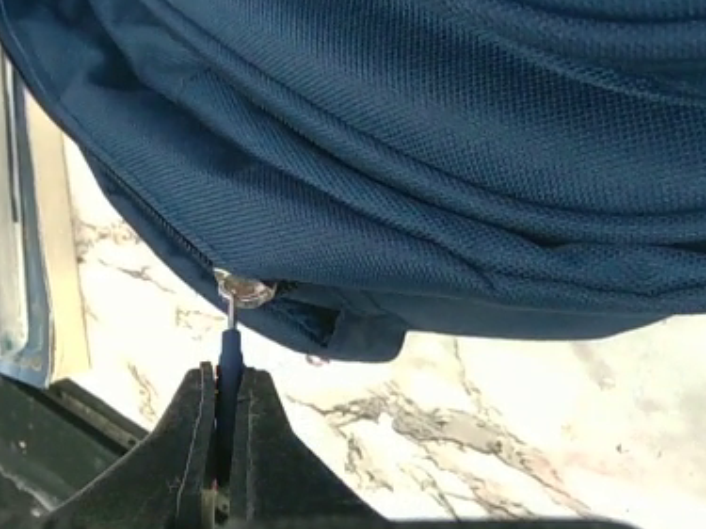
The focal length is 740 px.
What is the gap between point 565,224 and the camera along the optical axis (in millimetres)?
158

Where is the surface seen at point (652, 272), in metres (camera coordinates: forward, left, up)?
(0.165, -0.063, -0.002)

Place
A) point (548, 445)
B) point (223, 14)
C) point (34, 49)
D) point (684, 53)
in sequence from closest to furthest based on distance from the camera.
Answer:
point (684, 53) → point (223, 14) → point (34, 49) → point (548, 445)

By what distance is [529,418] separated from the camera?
24.9 centimetres

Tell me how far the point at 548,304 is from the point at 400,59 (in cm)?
6.3

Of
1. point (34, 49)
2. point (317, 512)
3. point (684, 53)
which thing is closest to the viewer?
point (317, 512)

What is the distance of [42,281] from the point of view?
0.327 meters

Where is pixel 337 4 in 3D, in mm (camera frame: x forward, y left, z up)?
(151, 3, 52)

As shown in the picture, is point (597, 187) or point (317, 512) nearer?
point (317, 512)

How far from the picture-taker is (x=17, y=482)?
16.48 inches

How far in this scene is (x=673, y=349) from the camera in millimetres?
221

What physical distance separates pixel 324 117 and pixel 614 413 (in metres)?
0.138

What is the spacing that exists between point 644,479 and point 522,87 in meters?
0.144

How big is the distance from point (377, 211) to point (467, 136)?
2.4 centimetres

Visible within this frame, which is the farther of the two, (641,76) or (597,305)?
(597,305)

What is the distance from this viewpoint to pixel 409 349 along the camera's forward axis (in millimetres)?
263

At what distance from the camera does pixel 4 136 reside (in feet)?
0.995

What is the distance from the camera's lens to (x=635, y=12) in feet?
0.453

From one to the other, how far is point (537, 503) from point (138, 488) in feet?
0.658

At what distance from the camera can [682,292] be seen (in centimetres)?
16.9

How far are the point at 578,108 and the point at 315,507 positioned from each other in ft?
0.331

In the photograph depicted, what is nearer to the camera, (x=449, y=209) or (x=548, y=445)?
(x=449, y=209)

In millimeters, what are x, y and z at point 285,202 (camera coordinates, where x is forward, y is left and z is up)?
(160, 15, 13)
